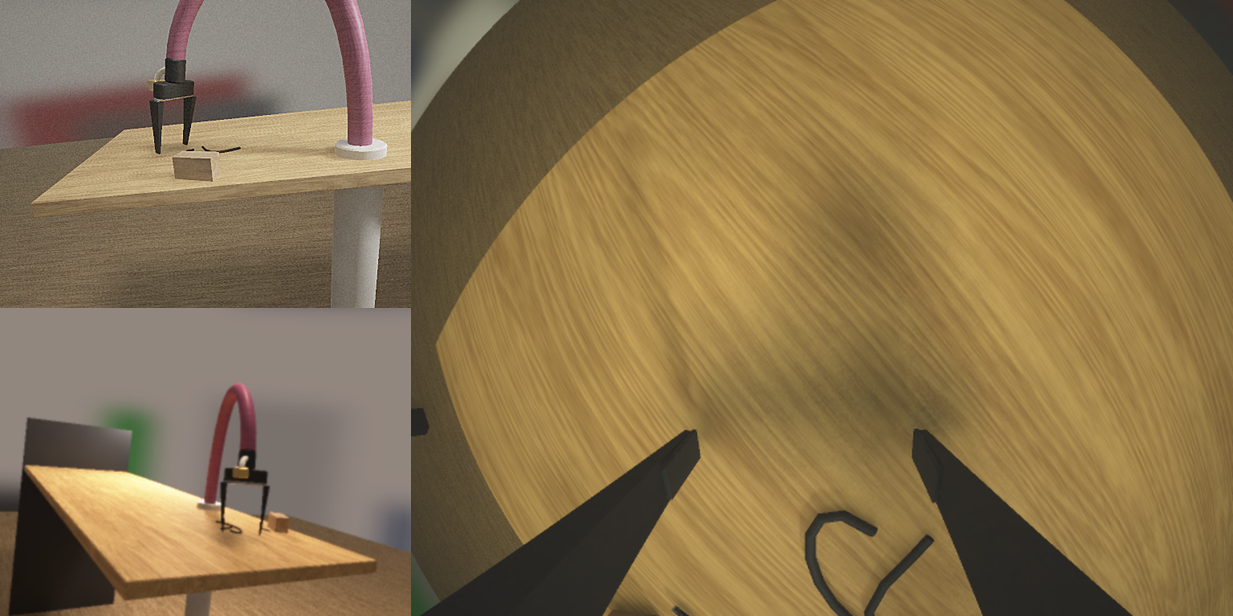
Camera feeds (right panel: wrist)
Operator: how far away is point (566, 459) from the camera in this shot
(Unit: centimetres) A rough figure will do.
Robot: Its depth is about 15 cm.
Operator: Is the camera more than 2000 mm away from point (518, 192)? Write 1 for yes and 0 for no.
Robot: 0
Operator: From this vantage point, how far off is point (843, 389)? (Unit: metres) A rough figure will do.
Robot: About 0.14 m from the camera.
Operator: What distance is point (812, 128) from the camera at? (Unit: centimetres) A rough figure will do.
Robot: About 16 cm.
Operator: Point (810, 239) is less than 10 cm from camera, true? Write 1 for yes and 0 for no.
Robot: 0
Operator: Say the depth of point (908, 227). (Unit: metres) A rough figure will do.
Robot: Around 0.15 m.
